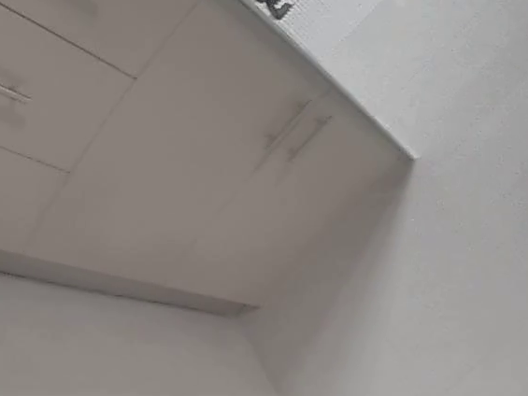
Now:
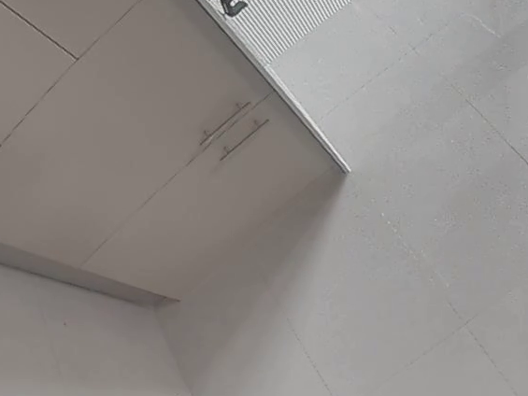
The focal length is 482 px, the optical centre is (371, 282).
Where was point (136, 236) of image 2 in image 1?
[212, 248]
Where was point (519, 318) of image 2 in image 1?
out of view
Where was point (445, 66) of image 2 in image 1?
[498, 41]
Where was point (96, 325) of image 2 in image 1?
[182, 339]
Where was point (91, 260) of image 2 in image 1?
[170, 275]
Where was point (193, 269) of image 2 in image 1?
[271, 274]
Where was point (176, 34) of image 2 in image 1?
[228, 41]
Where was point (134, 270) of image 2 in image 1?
[213, 281]
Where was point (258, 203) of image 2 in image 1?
[328, 201]
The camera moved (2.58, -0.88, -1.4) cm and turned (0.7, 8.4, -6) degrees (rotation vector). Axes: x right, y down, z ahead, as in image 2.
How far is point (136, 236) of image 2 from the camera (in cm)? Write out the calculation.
Match in image 1: (212, 248)
Lens distortion: too large to triangulate
Estimated depth ~ 115.4 cm
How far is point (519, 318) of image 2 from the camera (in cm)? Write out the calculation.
Match in image 1: out of view, so can't triangulate
Estimated depth ~ 115.4 cm
